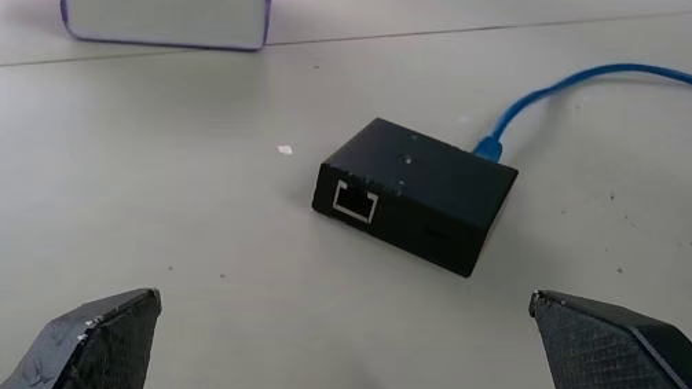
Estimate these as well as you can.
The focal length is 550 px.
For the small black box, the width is 5.5 cm.
